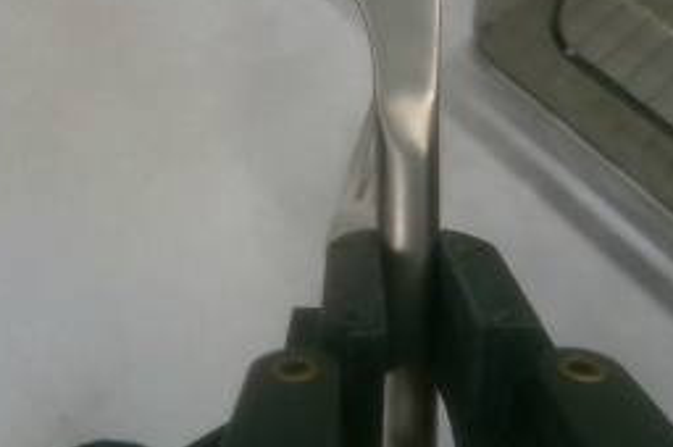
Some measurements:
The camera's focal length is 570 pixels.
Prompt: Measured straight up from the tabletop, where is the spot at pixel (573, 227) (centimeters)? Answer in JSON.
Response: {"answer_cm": 0.0}

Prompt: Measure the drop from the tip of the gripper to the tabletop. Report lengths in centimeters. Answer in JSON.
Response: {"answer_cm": 6.4}

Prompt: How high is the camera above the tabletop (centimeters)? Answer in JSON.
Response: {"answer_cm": 17.3}

